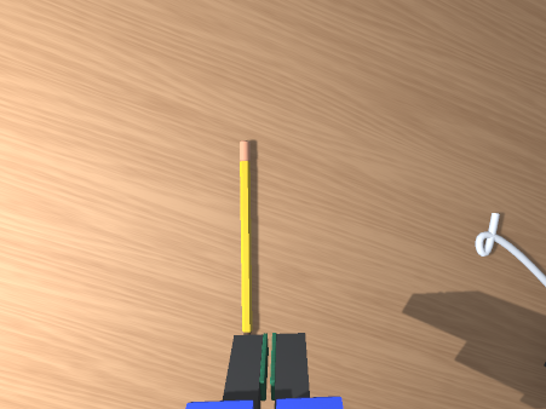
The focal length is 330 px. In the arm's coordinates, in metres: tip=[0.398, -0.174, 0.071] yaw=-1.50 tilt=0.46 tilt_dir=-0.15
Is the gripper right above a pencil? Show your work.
Pencil: at (246, 236)
Spot straight below the gripper: (263, 296)
Error right in the picture ≈ -0.012 m
Error up in the picture ≈ 0.046 m
Picture right, in the arm's axes = (cos(yaw), sin(yaw)) = (cos(-1.50), sin(-1.50)) = (0.071, -0.997)
Picture up, in the arm's axes = (-sin(yaw), cos(yaw)) = (0.997, 0.071)
Move = error right · picture right + error up · picture up = -0.012 · (0.071, -0.997) + 0.046 · (0.997, 0.071) = (0.045, 0.015) m
Goal = tip + move = (0.398, -0.174) + (0.045, 0.015) = (0.443, -0.159) m
Length of the move = √(0.045² + 0.015²) = 0.047 m
Lined up (within 0.02 m)? 0.047 ≥ 0.02, so no
